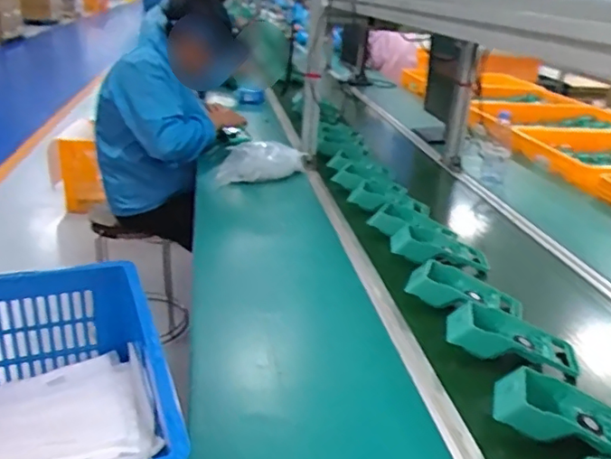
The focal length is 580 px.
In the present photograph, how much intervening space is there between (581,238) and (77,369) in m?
1.358

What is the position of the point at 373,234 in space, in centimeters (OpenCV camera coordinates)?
(15.1, 1.1, 127.4)

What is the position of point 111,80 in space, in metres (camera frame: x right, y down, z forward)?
(-0.543, -0.417, 1.617)

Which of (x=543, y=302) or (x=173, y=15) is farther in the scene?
(x=173, y=15)

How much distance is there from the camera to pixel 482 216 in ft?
6.067

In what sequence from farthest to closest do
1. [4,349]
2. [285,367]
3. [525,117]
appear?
1. [525,117]
2. [4,349]
3. [285,367]

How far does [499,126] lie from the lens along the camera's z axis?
67.18 inches

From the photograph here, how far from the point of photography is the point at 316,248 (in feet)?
3.433

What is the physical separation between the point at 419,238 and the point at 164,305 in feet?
5.238

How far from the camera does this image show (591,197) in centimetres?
166.0

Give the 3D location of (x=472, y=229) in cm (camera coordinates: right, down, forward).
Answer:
(54.1, 0.1, 187.2)

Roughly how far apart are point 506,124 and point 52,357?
136.4cm

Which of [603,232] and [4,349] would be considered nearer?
[4,349]

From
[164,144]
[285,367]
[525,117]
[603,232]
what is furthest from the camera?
[525,117]

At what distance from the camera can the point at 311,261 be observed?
3.329ft

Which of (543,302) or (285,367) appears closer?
(285,367)

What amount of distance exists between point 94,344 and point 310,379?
1.388 feet

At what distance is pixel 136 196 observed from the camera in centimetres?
205.2

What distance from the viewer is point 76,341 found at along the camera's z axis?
102.5 centimetres

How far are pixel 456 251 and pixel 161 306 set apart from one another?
63.68 inches

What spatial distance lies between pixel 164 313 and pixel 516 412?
77.18 inches

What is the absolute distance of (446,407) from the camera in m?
0.738

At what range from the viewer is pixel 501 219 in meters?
1.742
